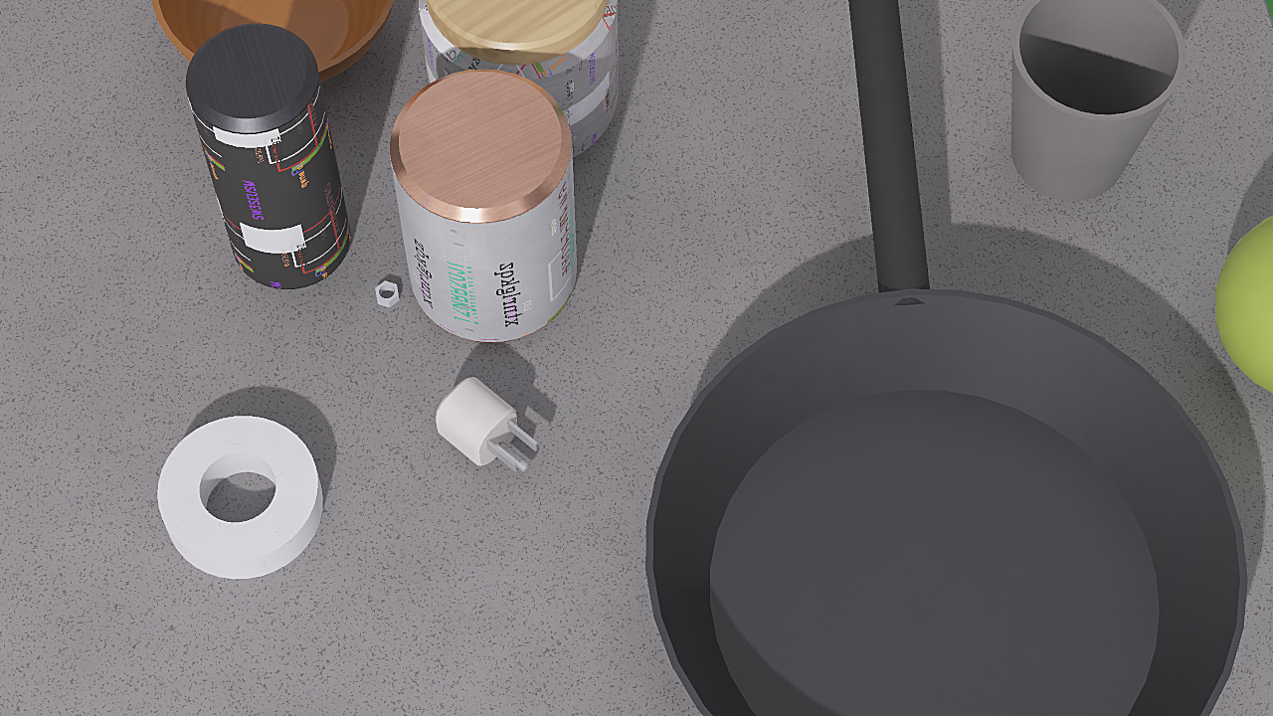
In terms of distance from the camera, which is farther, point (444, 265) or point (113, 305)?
point (113, 305)

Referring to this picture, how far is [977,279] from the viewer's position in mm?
1071

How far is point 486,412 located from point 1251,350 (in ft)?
1.049

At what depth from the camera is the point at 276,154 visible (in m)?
0.969

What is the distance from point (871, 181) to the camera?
1038 millimetres

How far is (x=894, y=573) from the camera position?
1001mm

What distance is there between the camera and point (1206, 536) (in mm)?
978

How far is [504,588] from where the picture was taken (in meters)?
1.002

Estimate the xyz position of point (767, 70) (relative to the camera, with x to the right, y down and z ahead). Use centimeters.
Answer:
(6.1, -13.4, 112.3)

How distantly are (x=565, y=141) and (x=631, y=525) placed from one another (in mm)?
165

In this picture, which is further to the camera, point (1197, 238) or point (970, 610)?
point (1197, 238)

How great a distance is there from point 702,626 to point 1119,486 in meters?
0.190

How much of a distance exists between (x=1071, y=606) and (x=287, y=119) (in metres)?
0.376

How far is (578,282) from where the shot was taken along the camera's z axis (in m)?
1.070

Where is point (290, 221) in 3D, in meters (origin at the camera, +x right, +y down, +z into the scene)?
(-0.146, -0.058, 1.014)

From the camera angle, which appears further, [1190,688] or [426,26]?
[426,26]

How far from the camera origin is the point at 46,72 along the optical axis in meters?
1.122

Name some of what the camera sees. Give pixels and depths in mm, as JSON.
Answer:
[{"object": "nut", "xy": [384, 287], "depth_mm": 1065}, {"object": "cup", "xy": [1089, 78], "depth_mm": 1092}]
